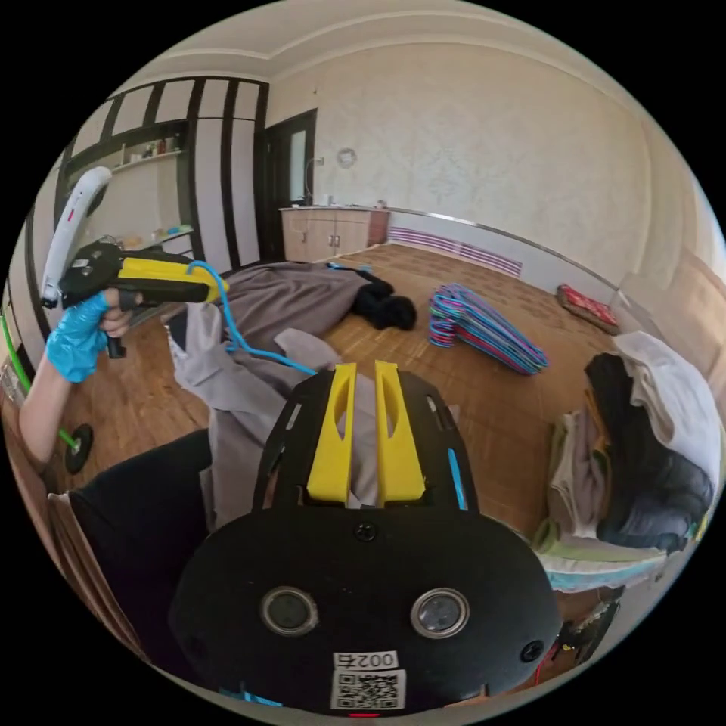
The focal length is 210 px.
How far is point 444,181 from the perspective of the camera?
5.028 ft

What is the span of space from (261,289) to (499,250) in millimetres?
2100

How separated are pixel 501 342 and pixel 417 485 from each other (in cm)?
59.4

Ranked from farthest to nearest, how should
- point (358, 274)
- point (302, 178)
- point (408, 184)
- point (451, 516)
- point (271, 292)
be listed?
point (302, 178), point (408, 184), point (358, 274), point (271, 292), point (451, 516)

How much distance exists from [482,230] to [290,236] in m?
2.198

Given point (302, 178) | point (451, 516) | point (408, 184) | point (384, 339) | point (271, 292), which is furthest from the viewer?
point (302, 178)

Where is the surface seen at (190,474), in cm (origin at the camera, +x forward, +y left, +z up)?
(24.0, 28.3, -17.8)

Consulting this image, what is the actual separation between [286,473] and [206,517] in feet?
1.098

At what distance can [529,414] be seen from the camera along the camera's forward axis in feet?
1.428

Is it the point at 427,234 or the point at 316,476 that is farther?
the point at 427,234

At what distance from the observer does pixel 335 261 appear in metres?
1.350

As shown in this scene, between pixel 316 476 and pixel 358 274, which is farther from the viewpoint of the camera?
pixel 358 274

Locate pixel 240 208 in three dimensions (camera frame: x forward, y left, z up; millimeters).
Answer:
(2363, 1932, 2379)

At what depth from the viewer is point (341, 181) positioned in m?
1.999

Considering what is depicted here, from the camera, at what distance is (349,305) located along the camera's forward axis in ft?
2.262

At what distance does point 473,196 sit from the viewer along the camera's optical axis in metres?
1.488

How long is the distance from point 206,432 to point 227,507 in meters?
0.158

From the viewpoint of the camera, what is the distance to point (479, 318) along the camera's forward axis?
21.55 inches

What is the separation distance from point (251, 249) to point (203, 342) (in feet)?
11.102

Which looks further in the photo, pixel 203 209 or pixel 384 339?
pixel 203 209

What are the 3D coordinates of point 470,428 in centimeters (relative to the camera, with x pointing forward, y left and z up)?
(39.7, -21.7, -13.4)

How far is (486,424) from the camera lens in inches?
16.04

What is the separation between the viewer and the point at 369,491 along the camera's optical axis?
0.849ft
